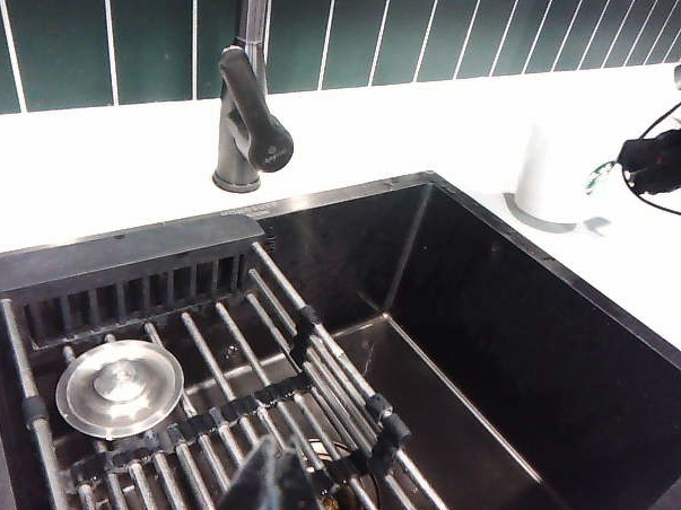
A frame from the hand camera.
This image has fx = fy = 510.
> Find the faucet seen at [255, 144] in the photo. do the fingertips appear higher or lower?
lower
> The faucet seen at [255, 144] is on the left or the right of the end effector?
left
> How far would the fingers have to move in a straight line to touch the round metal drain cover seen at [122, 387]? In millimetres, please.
about 314 mm
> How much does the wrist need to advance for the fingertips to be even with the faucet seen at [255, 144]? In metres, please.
about 0.349 m
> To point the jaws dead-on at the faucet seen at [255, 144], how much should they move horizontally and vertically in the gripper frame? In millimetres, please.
left: 55 mm / down: 47 mm
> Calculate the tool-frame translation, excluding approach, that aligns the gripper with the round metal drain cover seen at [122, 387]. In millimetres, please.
left: 141 mm / down: 184 mm
